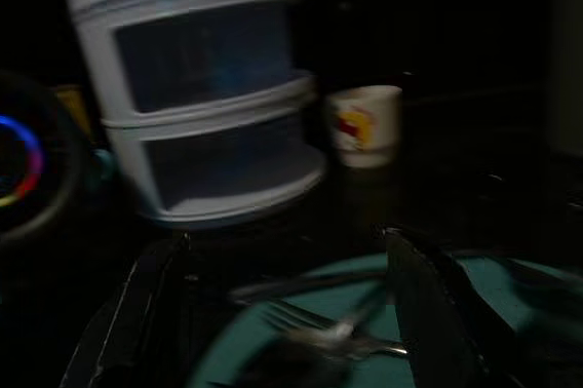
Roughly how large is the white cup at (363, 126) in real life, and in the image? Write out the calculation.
True size: about 7.6 cm
Opposite edges: (332, 126), (398, 126)
Size in pixels = 398 - 332 = 66 px
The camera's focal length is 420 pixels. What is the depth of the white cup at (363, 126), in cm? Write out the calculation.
Distance from the camera = focal length * true size / size in pixels = 420 * 7.6 / 66 = 48.4 cm
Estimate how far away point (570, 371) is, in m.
0.174
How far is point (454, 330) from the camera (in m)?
0.071
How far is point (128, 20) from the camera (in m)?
0.351
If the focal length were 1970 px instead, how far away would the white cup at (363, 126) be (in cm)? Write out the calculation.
Distance from the camera = focal length * true size / size in pixels = 1970 * 7.6 / 66 = 226.8 cm
